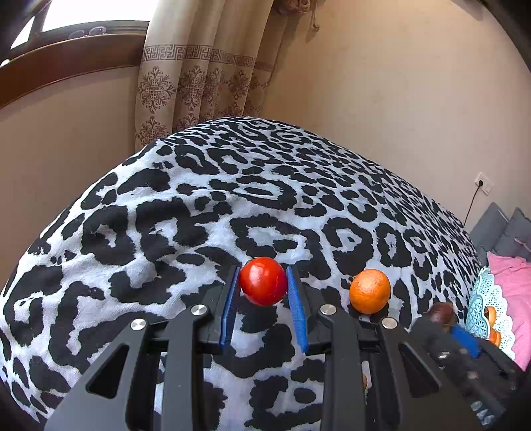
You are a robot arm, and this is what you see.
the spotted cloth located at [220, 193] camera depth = 192 mm
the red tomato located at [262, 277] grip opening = 26 mm
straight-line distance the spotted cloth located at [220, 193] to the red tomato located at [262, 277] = 107 mm
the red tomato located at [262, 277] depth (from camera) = 111 mm
